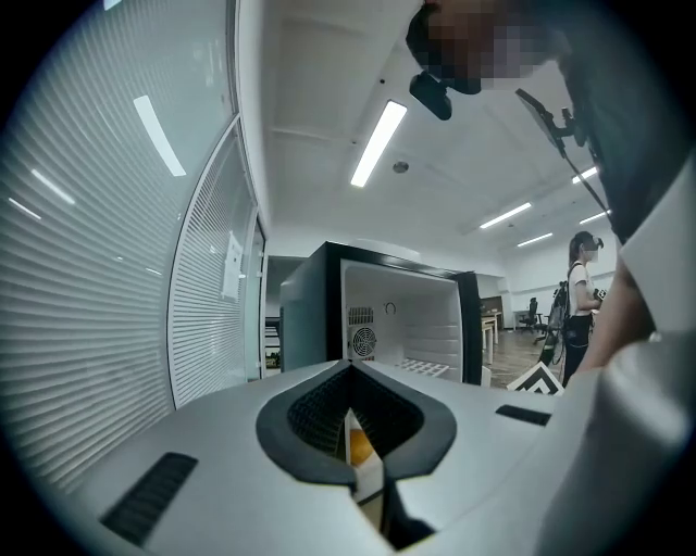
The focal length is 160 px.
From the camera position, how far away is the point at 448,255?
3.883 metres

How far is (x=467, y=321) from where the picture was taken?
15.49 inches

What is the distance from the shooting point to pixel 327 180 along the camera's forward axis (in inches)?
100.30

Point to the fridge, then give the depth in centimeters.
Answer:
(381, 316), 51.6 centimeters

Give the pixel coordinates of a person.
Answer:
(576, 292)

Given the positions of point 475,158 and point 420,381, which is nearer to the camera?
point 420,381

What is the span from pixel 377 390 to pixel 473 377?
0.485 meters

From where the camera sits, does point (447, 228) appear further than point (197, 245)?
Yes

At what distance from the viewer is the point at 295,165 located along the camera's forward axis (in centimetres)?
220.4

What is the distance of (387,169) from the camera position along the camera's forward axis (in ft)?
7.907

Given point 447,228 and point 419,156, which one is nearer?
point 419,156

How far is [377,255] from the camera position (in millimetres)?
257

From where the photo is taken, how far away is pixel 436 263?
11.472 feet

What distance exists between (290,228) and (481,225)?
437.4 cm

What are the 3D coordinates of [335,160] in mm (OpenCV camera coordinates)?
(-194, -1829, 2182)

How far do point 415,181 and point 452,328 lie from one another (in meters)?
3.083

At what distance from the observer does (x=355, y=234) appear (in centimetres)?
310.5

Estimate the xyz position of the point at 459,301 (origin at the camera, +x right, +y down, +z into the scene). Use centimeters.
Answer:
(31.0, 6.1, 40.7)

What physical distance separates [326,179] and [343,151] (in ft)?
1.932
